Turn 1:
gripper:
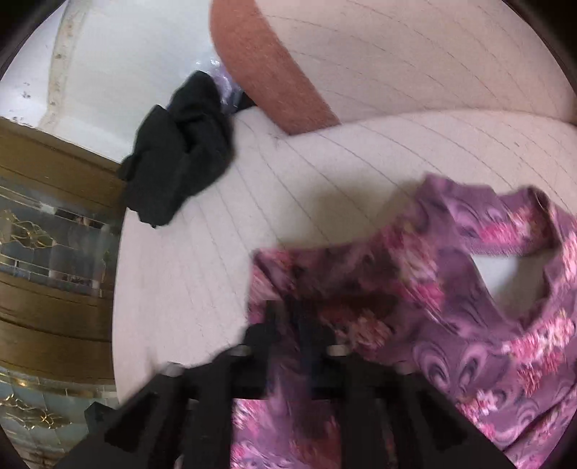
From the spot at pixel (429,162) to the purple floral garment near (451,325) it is 0.120m.
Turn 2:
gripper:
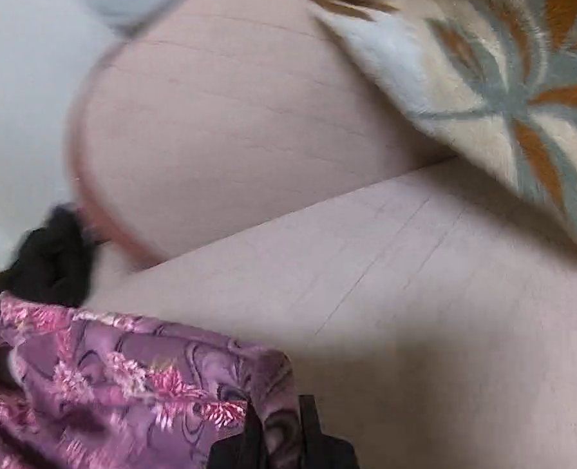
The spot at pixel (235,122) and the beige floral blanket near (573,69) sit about 0.278m from each other.
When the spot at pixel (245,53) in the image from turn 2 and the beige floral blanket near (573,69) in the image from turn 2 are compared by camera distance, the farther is the spot at pixel (245,53) in the image from turn 2.
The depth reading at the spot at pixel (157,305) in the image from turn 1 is 0.285m.
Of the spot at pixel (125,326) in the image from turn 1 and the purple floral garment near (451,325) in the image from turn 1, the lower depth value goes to the purple floral garment near (451,325) in the image from turn 1.
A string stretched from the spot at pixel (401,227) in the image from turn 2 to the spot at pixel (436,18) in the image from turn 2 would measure 0.152m.
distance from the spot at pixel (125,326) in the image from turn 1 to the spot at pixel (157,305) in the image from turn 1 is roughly 0.217m
